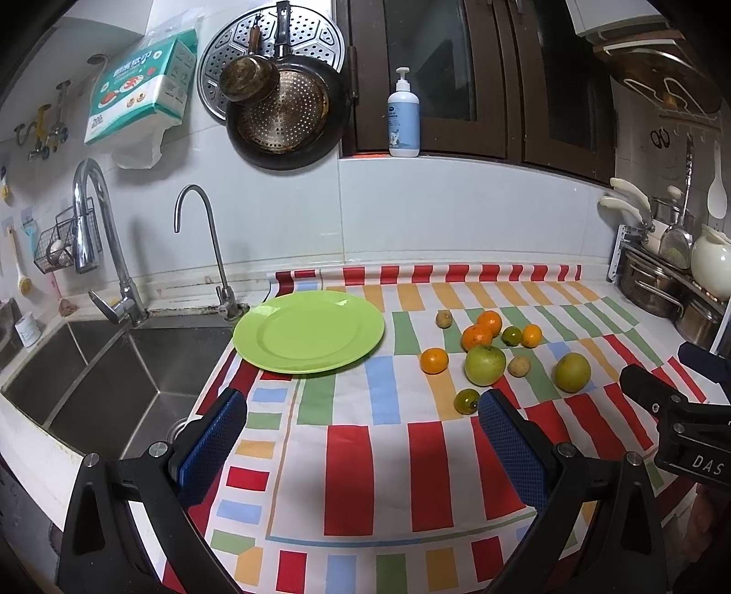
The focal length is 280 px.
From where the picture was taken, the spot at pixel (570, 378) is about 0.258 meters away.
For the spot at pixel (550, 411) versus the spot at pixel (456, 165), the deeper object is the spot at pixel (456, 165).
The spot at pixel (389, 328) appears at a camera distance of 0.420 meters.
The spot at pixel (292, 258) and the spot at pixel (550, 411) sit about 0.515 meters from each other.
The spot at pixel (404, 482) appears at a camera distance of 0.209 meters.
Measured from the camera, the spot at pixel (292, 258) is 0.552 meters away.
